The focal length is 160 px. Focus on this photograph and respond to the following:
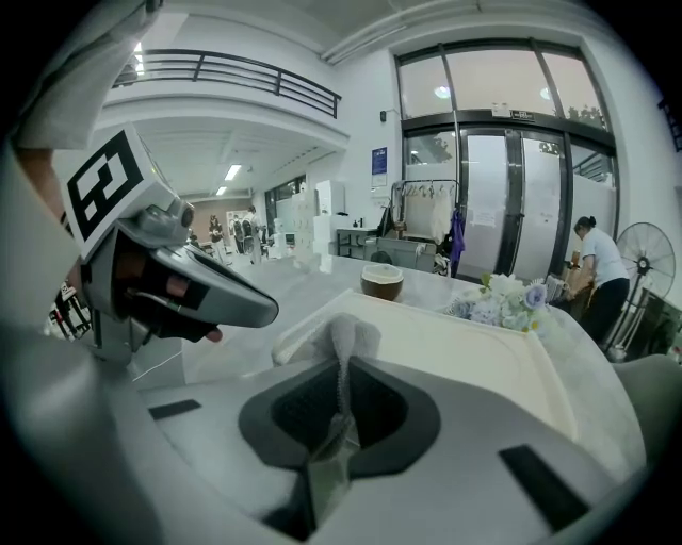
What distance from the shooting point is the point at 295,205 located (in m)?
3.49

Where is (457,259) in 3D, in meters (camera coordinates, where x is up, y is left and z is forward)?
(0.253, -1.659, 2.071)

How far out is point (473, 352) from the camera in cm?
12.3

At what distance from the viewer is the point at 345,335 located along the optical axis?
0.335ft

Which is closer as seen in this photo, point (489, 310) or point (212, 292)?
point (212, 292)

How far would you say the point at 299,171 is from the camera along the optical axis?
360.5cm

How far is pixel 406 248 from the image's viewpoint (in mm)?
2069

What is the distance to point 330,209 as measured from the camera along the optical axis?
9.464 feet

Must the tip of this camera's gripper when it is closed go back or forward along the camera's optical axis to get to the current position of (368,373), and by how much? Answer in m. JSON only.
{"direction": "back", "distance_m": 0.027}

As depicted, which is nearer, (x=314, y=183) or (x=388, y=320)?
(x=388, y=320)

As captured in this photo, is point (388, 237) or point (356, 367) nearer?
point (356, 367)

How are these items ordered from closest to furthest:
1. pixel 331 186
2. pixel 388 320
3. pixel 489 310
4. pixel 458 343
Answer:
pixel 458 343 → pixel 388 320 → pixel 489 310 → pixel 331 186

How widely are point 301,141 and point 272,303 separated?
3238 millimetres

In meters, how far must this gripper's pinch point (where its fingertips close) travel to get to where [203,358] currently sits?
0.23

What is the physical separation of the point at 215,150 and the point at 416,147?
3721mm

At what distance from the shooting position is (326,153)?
115.06 inches

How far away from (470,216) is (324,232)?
2.46m

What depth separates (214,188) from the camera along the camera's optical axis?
358.4cm

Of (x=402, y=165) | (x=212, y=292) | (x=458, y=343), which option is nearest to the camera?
(x=212, y=292)

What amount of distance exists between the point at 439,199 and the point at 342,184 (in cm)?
181.8

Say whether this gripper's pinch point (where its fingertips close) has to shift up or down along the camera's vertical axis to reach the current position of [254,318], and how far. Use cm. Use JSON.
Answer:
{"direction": "up", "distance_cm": 2.0}

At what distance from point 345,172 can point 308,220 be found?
125.1 cm

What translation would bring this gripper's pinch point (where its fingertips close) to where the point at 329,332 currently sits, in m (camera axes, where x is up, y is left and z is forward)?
(0.015, 0.003, -0.001)

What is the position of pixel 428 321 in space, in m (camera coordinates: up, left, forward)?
(-0.052, -0.096, 0.168)

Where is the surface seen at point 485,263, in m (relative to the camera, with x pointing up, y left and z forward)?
(0.195, -2.111, 1.955)

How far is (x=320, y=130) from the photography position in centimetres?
215.0

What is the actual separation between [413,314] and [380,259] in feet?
6.49
